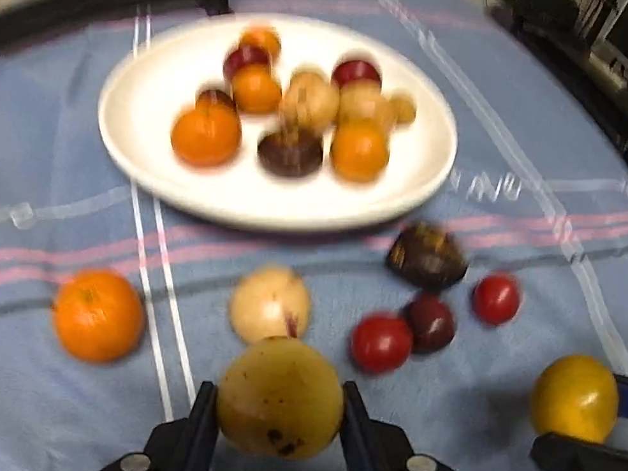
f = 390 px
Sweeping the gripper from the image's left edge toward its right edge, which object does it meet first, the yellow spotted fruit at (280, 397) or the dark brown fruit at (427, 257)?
The yellow spotted fruit
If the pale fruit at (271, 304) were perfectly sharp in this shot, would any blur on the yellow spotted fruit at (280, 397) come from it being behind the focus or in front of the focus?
In front of the focus
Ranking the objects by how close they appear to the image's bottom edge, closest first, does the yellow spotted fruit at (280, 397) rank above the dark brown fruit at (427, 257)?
Yes
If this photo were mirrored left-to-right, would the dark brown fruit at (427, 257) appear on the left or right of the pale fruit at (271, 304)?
Left
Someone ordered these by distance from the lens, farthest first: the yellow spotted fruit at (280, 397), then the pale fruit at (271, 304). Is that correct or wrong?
Wrong
